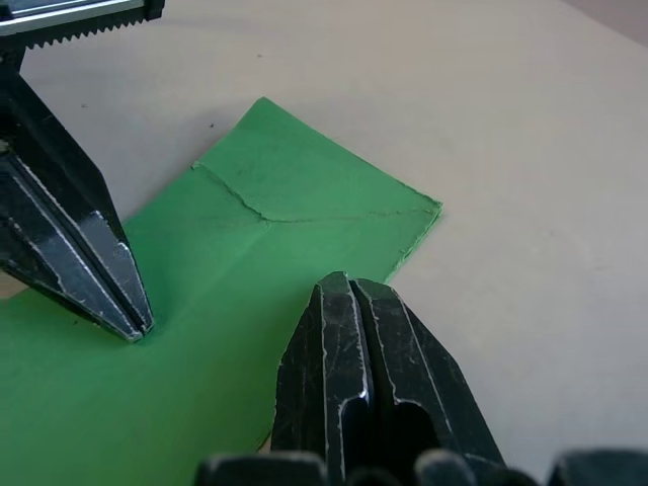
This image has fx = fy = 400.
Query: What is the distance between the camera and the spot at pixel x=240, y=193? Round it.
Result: 13 cm
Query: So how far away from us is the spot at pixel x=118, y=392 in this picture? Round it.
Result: 9 cm
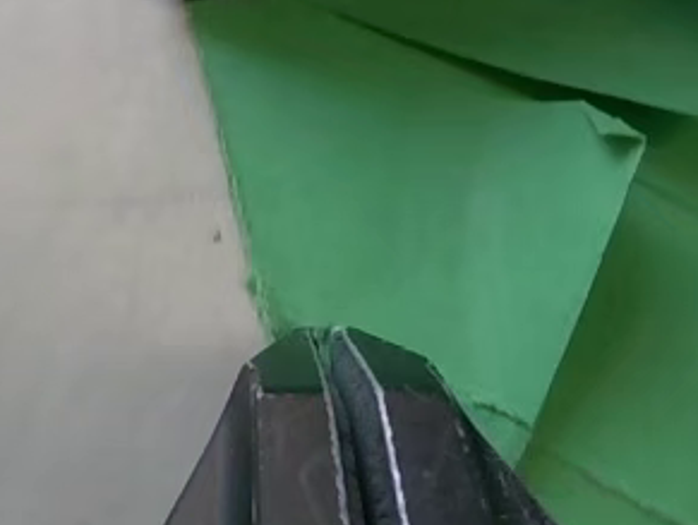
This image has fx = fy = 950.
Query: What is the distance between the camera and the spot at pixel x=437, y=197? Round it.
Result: 11 cm
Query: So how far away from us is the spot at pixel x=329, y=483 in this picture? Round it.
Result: 7 cm
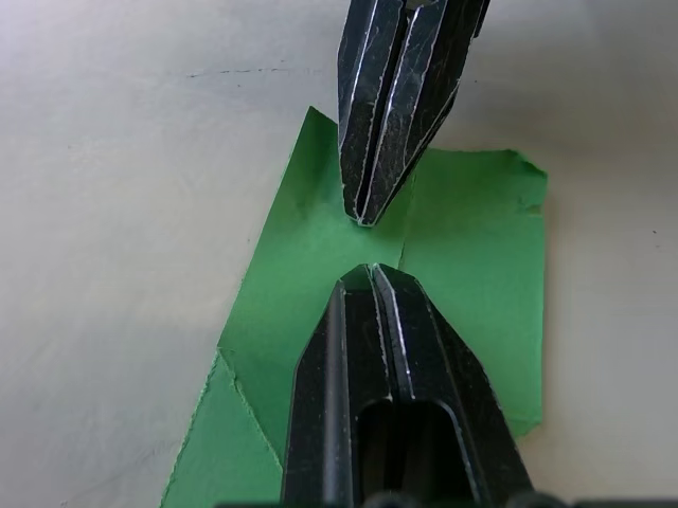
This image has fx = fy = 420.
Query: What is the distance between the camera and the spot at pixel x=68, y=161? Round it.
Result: 13 cm
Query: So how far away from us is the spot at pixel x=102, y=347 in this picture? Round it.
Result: 10 cm
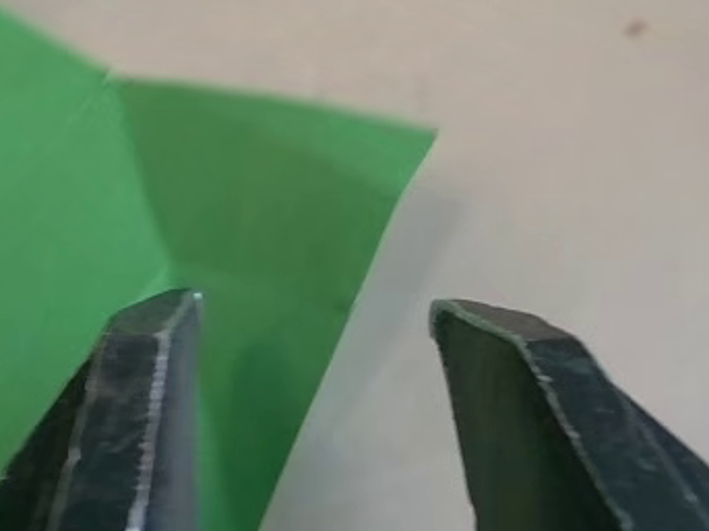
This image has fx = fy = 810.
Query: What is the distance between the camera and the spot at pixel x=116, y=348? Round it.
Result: 8 cm
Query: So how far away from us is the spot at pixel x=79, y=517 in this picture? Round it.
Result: 6 cm
